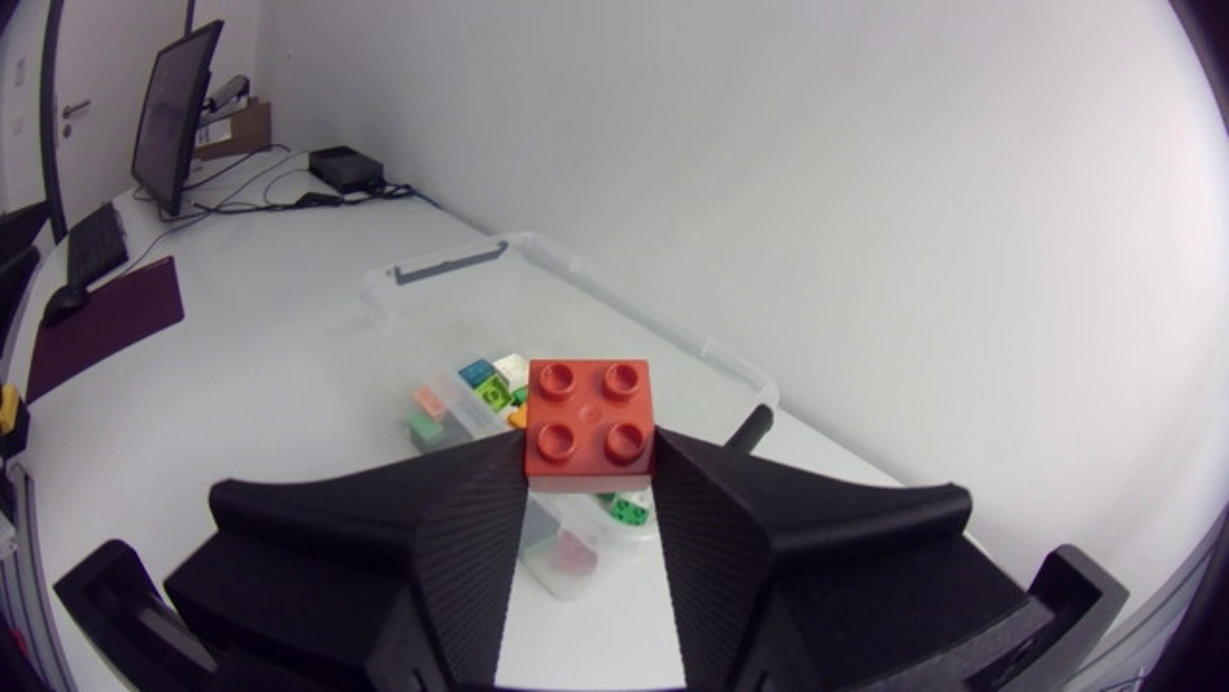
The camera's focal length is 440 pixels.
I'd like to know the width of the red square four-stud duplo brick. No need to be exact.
3 cm
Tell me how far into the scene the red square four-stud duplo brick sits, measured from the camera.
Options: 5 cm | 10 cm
10 cm
